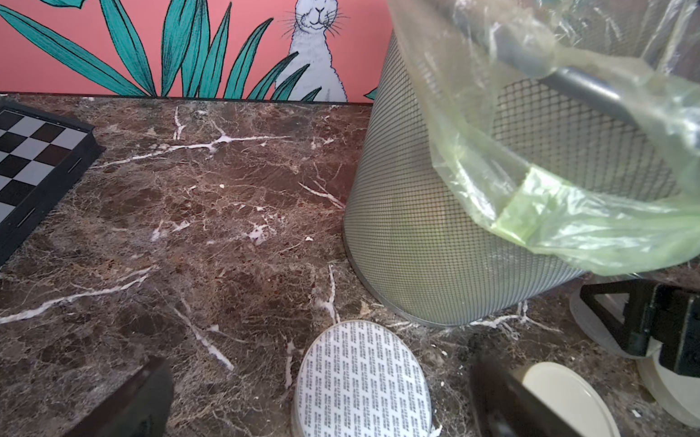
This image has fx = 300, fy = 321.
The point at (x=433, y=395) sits 13 inches from the camera.
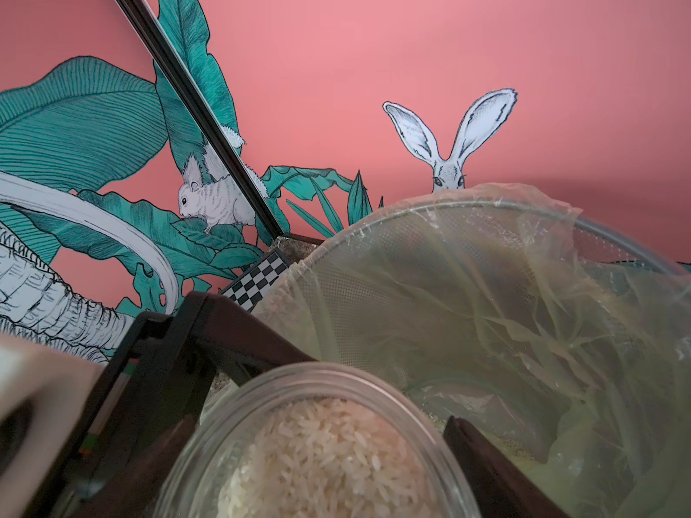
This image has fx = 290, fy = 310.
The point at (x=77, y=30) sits 19 inches from the camera.
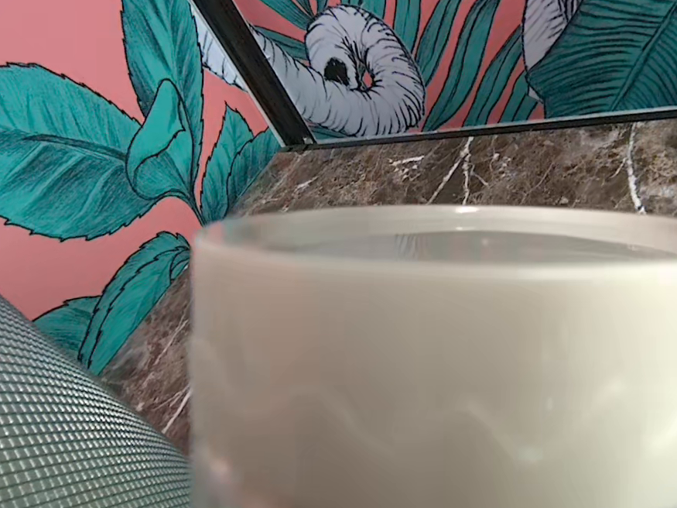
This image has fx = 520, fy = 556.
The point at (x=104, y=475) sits 10 inches from the camera.
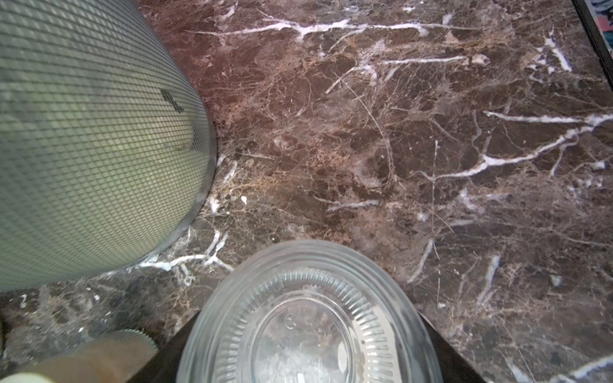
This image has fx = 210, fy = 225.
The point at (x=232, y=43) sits 10 inches from the camera.
